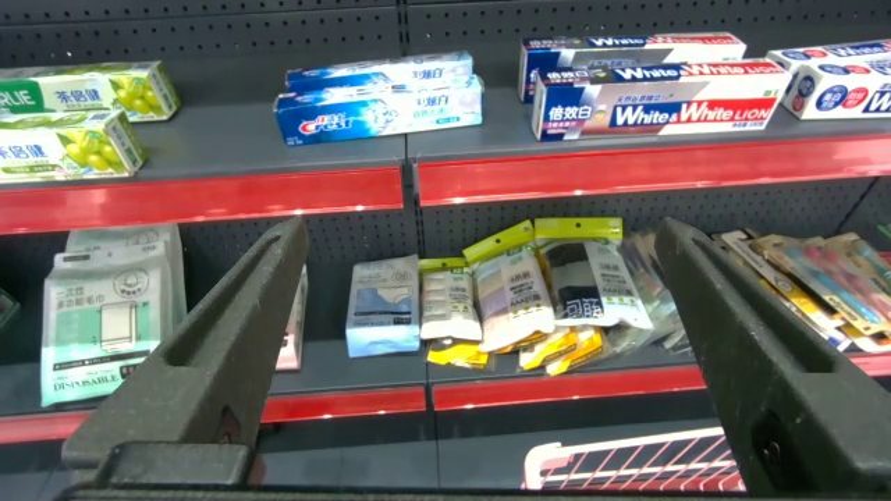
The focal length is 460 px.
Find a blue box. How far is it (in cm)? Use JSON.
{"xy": [338, 113], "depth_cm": 43.6}
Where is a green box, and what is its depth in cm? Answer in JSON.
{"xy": [60, 146], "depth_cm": 39.3}
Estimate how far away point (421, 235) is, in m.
0.88
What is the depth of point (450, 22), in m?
0.64
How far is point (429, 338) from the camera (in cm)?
75.7
